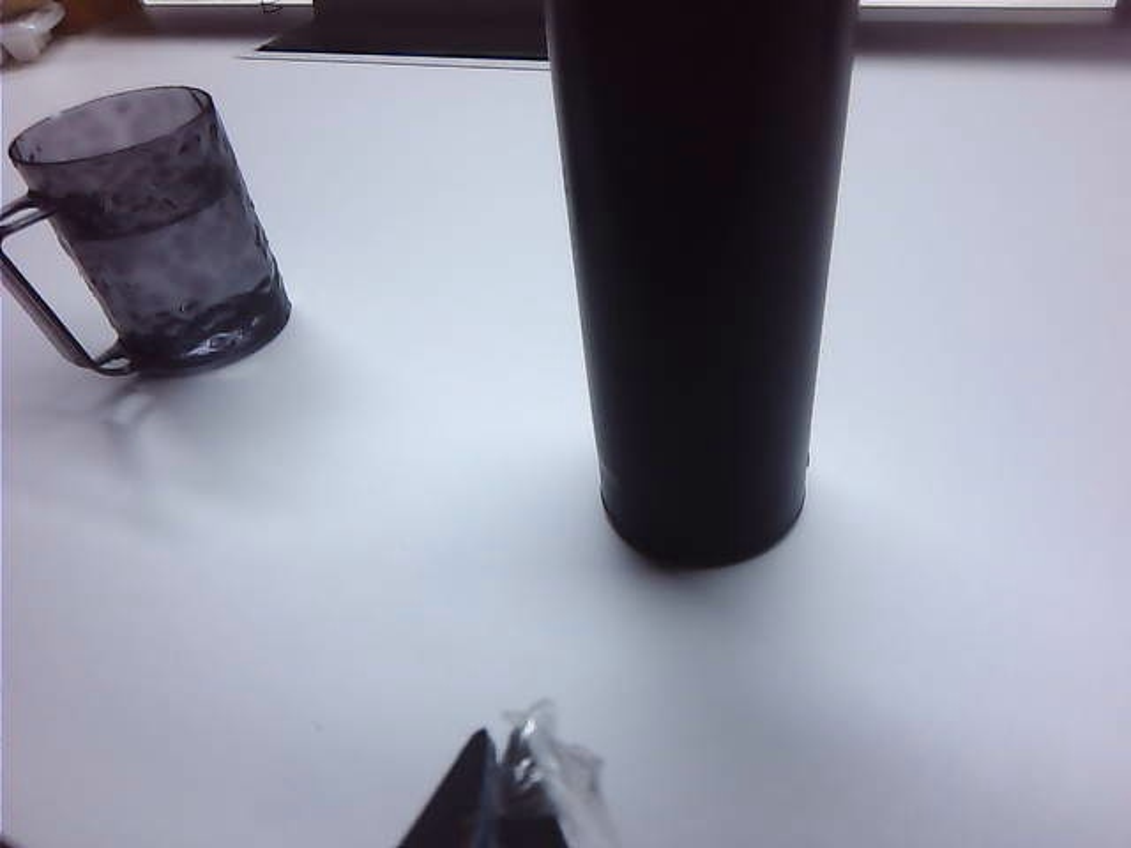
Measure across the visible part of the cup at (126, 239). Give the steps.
Physical size ≈ 11.7 cm
Edge pixels: (76, 108), (179, 373)
Apparent size = sqrt((179 - 76)^2 + (373 - 108)^2) = 284 px
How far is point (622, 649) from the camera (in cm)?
22.4
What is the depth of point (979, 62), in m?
0.516
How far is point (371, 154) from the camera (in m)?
0.519
